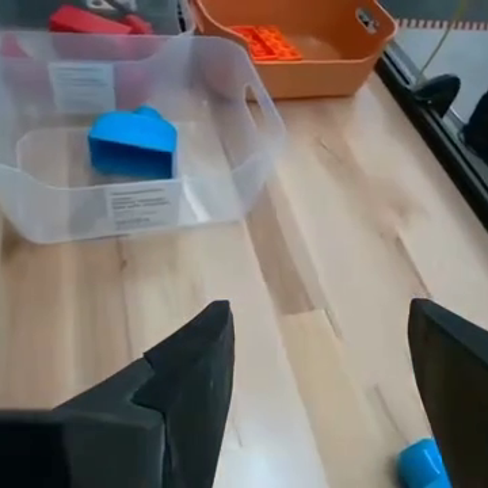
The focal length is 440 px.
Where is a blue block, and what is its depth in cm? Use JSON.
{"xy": [130, 136], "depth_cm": 33.3}
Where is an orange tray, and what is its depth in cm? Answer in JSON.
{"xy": [339, 33], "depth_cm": 53.5}
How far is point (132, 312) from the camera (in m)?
0.288
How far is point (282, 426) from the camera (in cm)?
26.4
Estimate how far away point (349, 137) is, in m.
0.456
